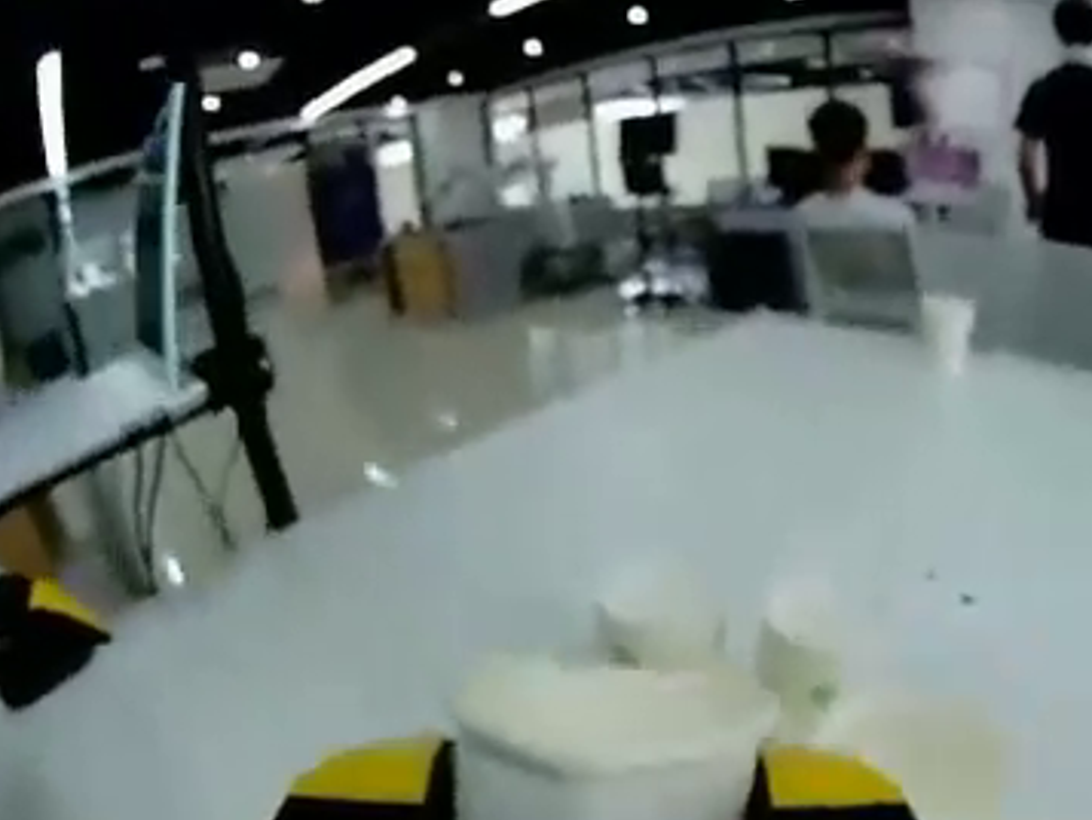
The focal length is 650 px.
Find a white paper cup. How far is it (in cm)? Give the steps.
Pixel: (659, 619)
Endpoints: (598, 618), (720, 618)
Span in pixels = 720 - 598 = 122 px
Actual span ≈ 5.3 cm
Distance from the camera = focal length * actual span / span in pixels = 650 * 5.3 / 122 = 28.2 cm
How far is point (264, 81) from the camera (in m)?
4.364
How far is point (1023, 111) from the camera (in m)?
1.634
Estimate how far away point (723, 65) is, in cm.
454.9
